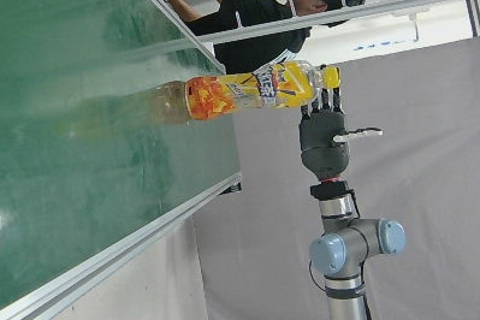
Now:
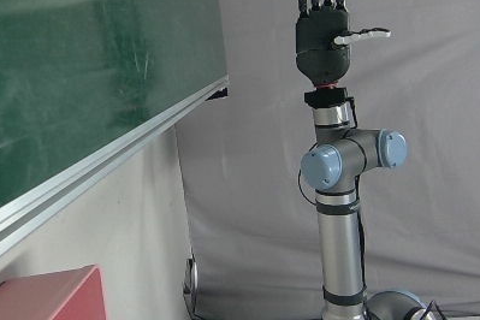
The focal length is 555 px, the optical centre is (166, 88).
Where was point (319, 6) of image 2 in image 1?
[318, 109]
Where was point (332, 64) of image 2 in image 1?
[333, 160]
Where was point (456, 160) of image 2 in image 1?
[459, 249]
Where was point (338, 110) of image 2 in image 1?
[341, 201]
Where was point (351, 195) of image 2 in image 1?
[357, 279]
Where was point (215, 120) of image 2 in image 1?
[231, 214]
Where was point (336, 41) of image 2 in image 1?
[335, 139]
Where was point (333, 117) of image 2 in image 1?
[337, 208]
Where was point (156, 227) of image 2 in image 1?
[178, 316]
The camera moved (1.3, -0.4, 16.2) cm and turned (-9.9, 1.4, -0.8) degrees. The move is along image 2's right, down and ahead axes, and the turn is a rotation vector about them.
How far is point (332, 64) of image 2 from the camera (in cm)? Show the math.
Match in image 1: (333, 160)
Lens distortion: small
Corrected for the turn = (333, 160) rotated by (9.9, -1.4, 0.8) degrees = (317, 66)
Disparity in x = 317 − 332 = -15 px
Pixels from centre = 317 − 166 = 151 px
Depth = (focal length × move right − pixels from centre × move ahead) ÷ disparity = (555 × 1.3 − 151 × 16.2) ÷ (-15) = (721.5 − 2446.2) ÷ (-15) = -1724.7 ÷ (-15) = 115.0 cm
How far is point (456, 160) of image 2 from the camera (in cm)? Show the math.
Match in image 1: (459, 249)
Lens distortion: small
Corrected for the turn = (459, 249) rotated by (9.9, -1.4, 0.8) degrees = (431, 151)
Disparity in x = 431 − 456 = -25 px
Pixels from centre = 431 − 166 = 265 px
Depth = (focal length × move right − pixels from centre × move ahead) ÷ disparity = (555 × 1.3 − 265 × 16.2) ÷ (-25) = (721.5 − 4293) ÷ (-25) = -3571.5 ÷ (-25) = 142.9 cm
